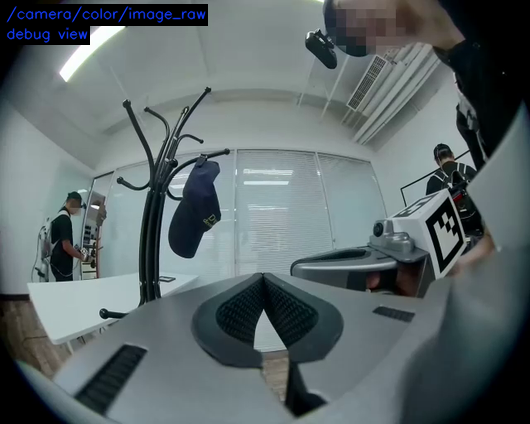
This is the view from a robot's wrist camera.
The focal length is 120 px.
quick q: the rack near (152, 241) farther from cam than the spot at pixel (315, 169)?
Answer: No.
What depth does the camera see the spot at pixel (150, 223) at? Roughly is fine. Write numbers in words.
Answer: Twenty-four centimetres.
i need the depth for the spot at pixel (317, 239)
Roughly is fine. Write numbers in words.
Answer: One hundred thirty-six centimetres.
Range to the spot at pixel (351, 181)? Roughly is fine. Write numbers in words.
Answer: One hundred fifty-six centimetres.
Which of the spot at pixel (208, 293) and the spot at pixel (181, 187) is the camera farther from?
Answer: The spot at pixel (181, 187).
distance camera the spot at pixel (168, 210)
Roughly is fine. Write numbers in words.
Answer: One hundred twenty-nine centimetres.
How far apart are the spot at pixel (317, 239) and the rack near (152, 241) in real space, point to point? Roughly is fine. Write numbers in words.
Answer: One hundred forty-five centimetres.
